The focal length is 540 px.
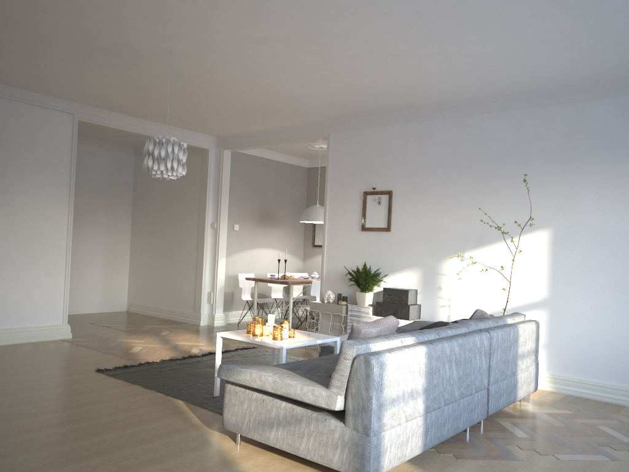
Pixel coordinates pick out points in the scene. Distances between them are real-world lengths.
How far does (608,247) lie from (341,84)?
283 centimetres

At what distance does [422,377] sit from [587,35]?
268 centimetres

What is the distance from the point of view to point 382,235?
6271 millimetres

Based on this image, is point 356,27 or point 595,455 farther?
point 356,27

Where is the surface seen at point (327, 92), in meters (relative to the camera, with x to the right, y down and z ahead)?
(0.13, -1.53, 5.49)

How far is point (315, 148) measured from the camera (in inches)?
336

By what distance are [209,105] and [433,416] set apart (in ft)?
14.6

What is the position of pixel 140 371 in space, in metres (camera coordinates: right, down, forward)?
(-1.59, 1.16, 5.00)

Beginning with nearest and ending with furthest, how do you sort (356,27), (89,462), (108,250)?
(89,462), (356,27), (108,250)

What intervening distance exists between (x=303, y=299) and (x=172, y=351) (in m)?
4.00

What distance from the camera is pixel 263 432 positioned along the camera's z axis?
3064 millimetres

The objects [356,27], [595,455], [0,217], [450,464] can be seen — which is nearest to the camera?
[450,464]

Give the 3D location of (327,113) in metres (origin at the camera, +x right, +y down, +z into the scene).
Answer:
(0.15, -1.52, 6.33)

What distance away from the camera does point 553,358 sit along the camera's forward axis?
16.5ft

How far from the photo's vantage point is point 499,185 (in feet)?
17.8

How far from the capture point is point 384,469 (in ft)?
8.92

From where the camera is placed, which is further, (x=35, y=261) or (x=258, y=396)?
(x=35, y=261)

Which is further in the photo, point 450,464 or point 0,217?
point 0,217

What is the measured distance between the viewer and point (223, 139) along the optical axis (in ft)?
26.2

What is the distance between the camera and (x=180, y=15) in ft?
12.5

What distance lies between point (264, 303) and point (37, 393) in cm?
509

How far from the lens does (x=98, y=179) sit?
29.0ft

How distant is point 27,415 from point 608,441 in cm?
390
